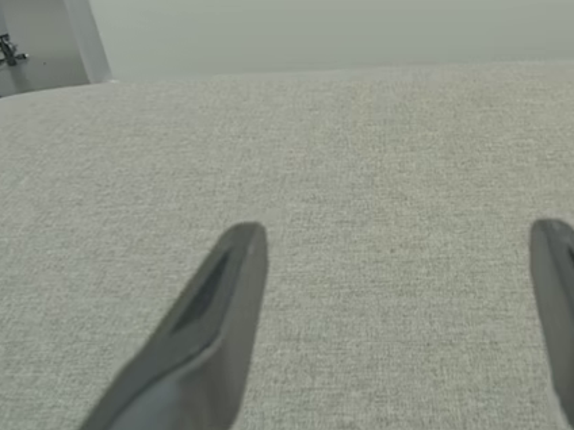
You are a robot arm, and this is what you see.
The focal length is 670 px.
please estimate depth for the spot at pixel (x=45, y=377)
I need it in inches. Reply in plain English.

Measured from the camera, the spot at pixel (x=45, y=377) is 9.7 inches away.

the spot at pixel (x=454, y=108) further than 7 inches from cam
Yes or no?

Yes.

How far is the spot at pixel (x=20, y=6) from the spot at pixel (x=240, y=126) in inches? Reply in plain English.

The spot at pixel (x=20, y=6) and the spot at pixel (x=240, y=126) are 61.5 inches apart.

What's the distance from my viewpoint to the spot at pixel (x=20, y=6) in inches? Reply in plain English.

The spot at pixel (x=20, y=6) lies at roughly 67.8 inches from the camera.

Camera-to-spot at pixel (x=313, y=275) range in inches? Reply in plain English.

The spot at pixel (x=313, y=275) lies at roughly 10.4 inches from the camera.

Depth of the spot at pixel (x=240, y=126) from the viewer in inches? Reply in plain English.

Relative to the camera, the spot at pixel (x=240, y=126) sits at a depth of 14.8 inches.

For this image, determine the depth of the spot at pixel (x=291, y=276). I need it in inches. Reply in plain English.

From the viewpoint of this photo, the spot at pixel (x=291, y=276) is 10.5 inches away.

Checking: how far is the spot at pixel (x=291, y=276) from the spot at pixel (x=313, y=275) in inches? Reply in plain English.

Taking depth into account, the spot at pixel (x=291, y=276) and the spot at pixel (x=313, y=275) are 0.3 inches apart.

